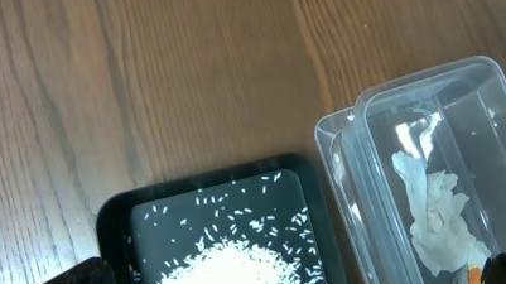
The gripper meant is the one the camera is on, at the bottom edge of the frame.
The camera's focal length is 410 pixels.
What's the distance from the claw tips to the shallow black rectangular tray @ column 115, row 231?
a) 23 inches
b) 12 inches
b) 12 inches
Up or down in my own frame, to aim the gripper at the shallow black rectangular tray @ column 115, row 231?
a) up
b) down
b) down
